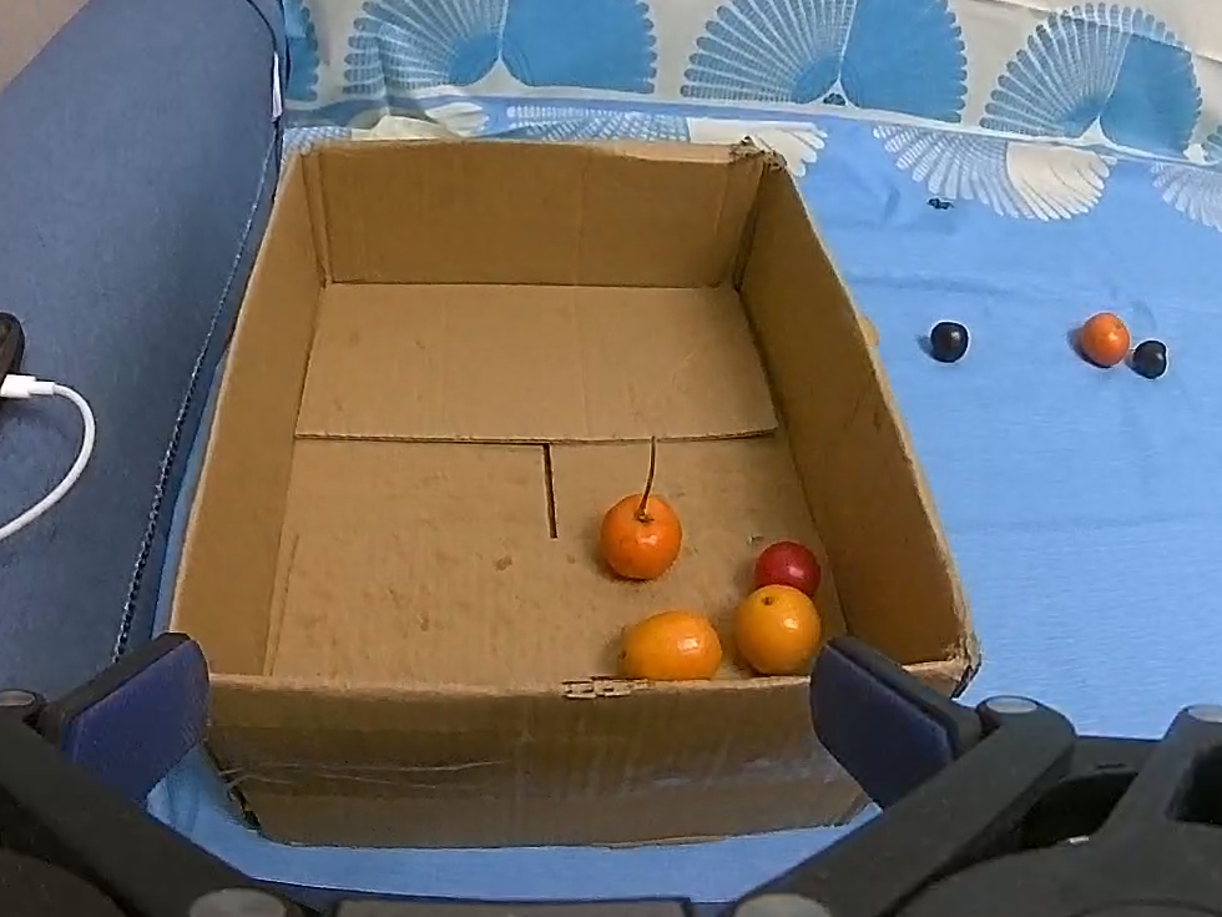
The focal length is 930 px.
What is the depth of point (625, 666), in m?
0.378
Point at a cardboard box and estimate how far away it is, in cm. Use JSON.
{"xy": [466, 332], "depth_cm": 54.8}
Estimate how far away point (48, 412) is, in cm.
34.4
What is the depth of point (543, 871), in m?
0.362
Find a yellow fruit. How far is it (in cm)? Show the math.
Location: (675, 641)
Endpoints: (621, 646), (721, 646)
Apparent size = 721 - 621 = 100 px
True size ~ 4.2 cm
Depth = focal length * true size / apparent size = 930 * 4.2 / 100 = 39.1 cm
